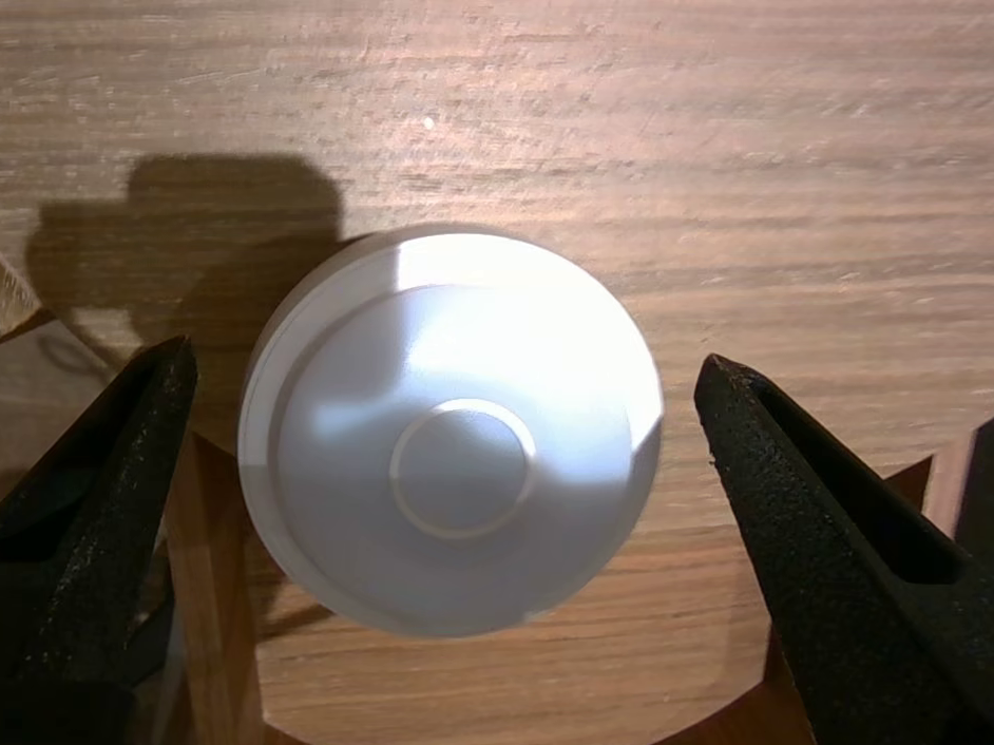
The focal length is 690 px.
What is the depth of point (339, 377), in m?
0.116
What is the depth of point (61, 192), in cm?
16.6
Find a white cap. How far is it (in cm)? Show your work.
Location: (452, 415)
Endpoints: (244, 401), (655, 464)
Size in pixels = sqrt((655 - 244)^2 + (464 - 401)^2) = 416 px
Real size: about 7.5 cm
Distance from the camera = focal length * real size / size in pixels = 690 * 7.5 / 416 = 12.4 cm
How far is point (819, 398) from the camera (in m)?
0.196
